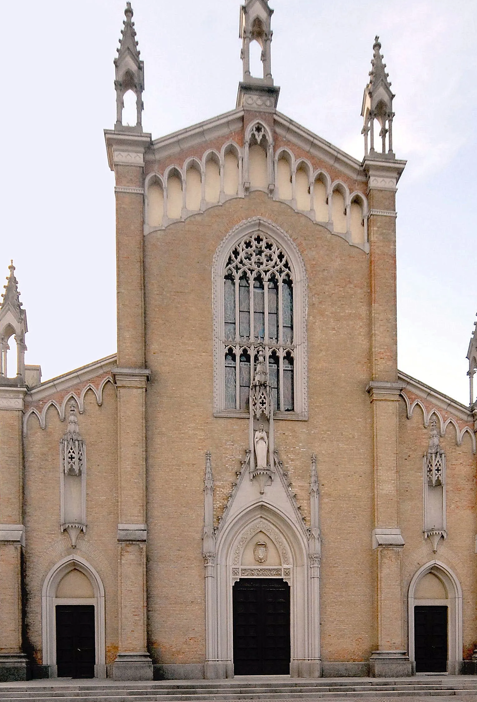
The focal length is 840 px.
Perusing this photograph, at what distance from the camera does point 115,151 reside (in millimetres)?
24600

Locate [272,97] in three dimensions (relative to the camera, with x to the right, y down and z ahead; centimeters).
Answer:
(104, -785, 2586)

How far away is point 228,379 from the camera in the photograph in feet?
81.1

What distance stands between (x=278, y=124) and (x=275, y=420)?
30.1ft

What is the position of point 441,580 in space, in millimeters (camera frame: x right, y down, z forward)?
(6047, 6809, 24893)

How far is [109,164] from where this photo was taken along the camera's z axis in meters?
25.8

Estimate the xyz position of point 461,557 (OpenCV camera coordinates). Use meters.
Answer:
(6.64, 6.14, 24.89)

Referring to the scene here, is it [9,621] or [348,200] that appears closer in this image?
[9,621]

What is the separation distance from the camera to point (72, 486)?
23483mm

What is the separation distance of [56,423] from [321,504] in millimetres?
7899

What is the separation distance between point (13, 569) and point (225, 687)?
6.33 metres

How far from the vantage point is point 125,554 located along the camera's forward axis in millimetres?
22456

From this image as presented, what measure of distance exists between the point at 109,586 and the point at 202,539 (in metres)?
2.82

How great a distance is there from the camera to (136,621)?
22.2m

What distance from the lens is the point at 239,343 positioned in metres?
24.8

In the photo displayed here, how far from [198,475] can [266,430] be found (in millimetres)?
2318

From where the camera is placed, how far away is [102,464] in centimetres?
2363

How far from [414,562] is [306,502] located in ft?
12.2

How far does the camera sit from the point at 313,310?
2516 centimetres
